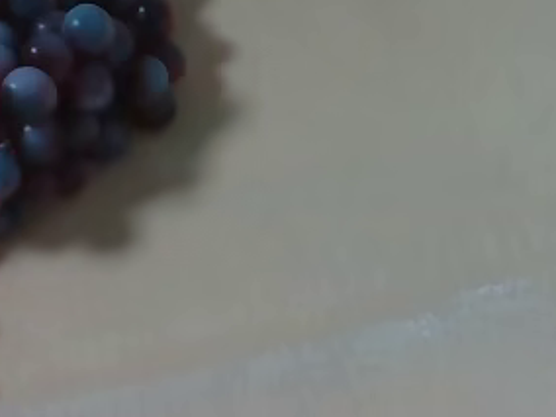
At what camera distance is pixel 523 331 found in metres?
0.401

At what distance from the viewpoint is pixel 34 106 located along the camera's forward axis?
0.425 meters

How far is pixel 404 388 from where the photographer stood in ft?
1.307

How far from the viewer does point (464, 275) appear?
41.9 cm

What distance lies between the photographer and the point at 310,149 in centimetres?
46.9

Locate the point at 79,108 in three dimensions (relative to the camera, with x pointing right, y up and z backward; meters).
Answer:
(-0.073, 0.037, -0.444)

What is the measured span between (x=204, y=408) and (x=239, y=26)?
0.181m

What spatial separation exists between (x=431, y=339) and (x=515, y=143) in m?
0.090

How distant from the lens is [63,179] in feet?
1.514

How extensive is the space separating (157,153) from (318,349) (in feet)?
0.384

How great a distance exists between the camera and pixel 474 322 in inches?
16.03

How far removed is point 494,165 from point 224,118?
0.115 metres

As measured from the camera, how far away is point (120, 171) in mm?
482

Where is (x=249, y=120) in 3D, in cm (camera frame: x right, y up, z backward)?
(-1.2, 3.6, -48.4)

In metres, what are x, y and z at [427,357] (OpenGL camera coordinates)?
(0.051, -0.051, -0.403)

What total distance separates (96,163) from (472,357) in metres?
0.174

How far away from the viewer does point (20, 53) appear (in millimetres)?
437
